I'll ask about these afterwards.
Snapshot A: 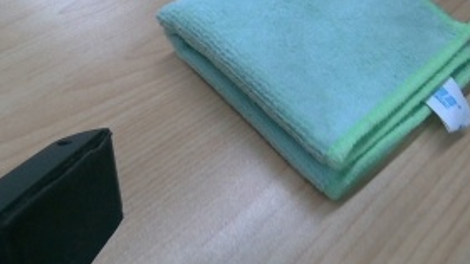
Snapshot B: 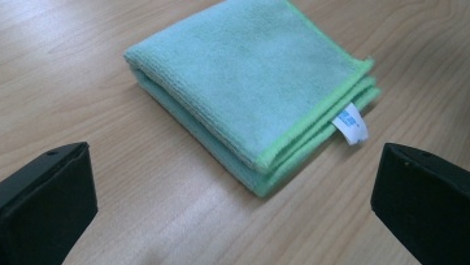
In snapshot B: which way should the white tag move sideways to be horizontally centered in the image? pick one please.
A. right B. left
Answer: B
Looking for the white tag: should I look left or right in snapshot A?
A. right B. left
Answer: A
